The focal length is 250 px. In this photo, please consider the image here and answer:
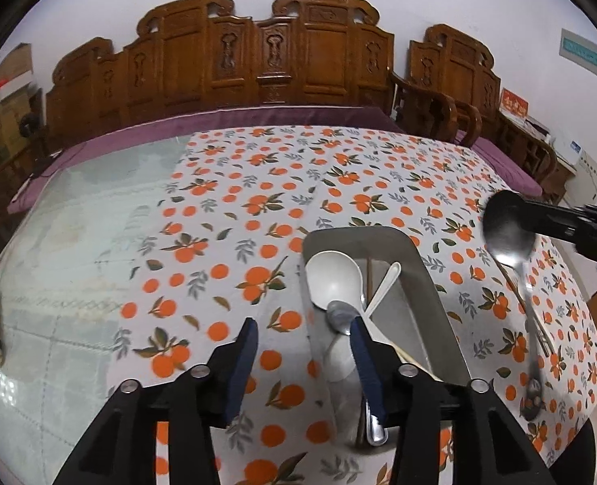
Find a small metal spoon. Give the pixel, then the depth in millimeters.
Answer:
(339, 315), 218 millimeters

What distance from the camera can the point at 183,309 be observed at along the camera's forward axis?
0.793 feet

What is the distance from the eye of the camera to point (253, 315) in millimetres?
242

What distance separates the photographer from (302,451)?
0.154 meters

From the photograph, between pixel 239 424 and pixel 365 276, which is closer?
pixel 239 424

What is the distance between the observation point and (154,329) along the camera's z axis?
221 mm

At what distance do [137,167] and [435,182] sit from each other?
64.1cm

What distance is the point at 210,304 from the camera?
0.815ft

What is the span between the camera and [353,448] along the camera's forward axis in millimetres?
154

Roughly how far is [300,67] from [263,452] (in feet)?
4.341

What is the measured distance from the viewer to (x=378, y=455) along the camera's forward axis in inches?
5.83

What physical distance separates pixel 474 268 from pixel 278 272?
280mm

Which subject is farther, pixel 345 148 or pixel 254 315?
pixel 345 148

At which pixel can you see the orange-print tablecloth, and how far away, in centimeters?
(264, 212), 35.0 centimeters

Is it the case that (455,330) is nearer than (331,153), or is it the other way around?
(455,330)

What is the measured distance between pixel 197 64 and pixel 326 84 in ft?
2.121

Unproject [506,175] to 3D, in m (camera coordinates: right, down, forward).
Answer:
(0.889, -0.313, 0.769)

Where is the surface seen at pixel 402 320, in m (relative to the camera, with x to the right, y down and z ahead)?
(0.112, 0.083, 0.241)

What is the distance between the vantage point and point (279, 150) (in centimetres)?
48.6
